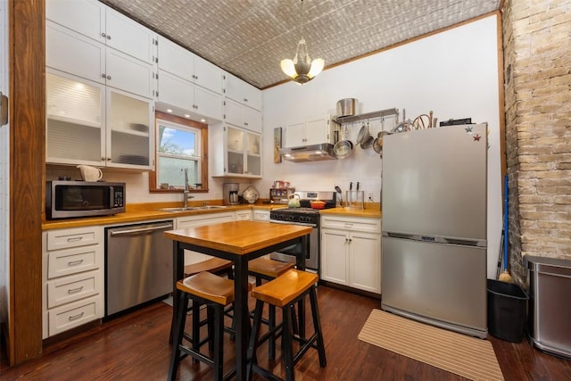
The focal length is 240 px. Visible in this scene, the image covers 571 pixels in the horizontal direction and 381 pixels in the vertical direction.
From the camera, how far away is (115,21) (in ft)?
7.73

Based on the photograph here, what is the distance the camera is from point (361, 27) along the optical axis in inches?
108

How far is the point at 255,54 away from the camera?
327 cm

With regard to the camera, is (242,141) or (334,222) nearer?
(334,222)

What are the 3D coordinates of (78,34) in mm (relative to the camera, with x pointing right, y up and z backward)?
(-1848, 1397, -2125)

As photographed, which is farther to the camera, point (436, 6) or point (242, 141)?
point (242, 141)

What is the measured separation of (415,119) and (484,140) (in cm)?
103

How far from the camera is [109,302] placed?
206 cm

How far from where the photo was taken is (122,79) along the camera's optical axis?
7.95 feet

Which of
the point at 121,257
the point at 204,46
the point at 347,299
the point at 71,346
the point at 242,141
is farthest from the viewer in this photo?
the point at 242,141

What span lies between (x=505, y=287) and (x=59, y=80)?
14.0 feet

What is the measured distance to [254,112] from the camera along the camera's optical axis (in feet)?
13.5

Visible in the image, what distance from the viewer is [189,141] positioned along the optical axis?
3566mm

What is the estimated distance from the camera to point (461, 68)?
8.84 ft

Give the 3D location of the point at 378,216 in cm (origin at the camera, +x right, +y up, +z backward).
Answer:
(98, -27, -250)

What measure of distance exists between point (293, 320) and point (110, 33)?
10.3 feet

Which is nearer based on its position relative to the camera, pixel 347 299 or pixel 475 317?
pixel 475 317

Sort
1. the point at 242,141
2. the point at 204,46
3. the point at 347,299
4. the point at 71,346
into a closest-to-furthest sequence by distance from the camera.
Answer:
the point at 71,346, the point at 347,299, the point at 204,46, the point at 242,141

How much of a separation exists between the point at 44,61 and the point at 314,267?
9.97 feet

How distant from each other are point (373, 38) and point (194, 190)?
314 cm

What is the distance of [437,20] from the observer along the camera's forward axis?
266 cm

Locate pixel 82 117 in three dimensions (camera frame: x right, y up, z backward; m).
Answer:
(-1.85, 0.67, -2.17)

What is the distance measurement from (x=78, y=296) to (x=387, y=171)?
9.43ft
